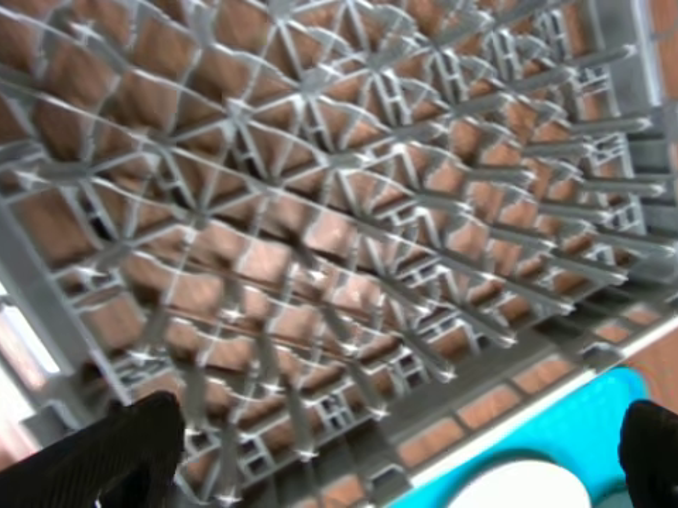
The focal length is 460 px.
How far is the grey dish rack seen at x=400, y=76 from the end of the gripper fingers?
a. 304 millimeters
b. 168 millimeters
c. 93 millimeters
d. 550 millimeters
a
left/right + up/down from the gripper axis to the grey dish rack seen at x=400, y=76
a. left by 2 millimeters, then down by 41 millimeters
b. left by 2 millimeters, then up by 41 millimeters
b
